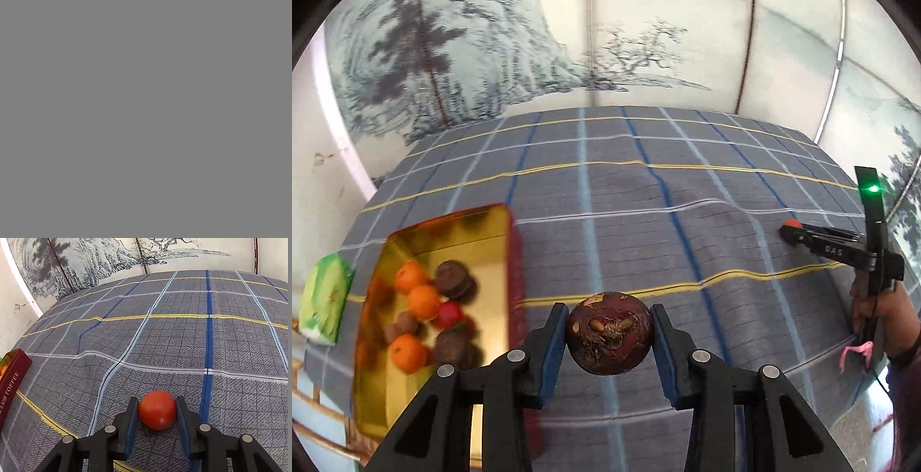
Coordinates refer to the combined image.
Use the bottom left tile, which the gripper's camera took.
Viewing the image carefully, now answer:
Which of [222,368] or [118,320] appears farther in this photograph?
[118,320]

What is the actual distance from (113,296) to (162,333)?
0.258 m

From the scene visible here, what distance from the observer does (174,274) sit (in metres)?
0.407

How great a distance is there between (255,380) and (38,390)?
1.043ft

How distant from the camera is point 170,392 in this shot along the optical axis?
0.135m

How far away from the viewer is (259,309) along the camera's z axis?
0.187 metres

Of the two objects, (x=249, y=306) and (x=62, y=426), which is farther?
(x=249, y=306)

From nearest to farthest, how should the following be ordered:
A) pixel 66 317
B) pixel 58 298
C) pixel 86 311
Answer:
pixel 86 311 → pixel 66 317 → pixel 58 298

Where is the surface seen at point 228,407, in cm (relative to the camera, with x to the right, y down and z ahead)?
(7.4, 4.6, 10.5)

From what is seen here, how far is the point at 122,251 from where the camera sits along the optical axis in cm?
55.2

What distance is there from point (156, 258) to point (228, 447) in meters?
0.683

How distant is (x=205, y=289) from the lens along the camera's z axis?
279 mm

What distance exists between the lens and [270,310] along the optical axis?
0.585 feet

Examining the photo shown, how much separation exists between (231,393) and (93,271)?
0.823 metres

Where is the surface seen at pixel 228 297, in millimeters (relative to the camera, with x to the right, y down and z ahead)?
(165, -118, 234)

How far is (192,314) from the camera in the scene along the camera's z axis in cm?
21.6

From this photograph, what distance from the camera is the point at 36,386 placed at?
0.211 meters
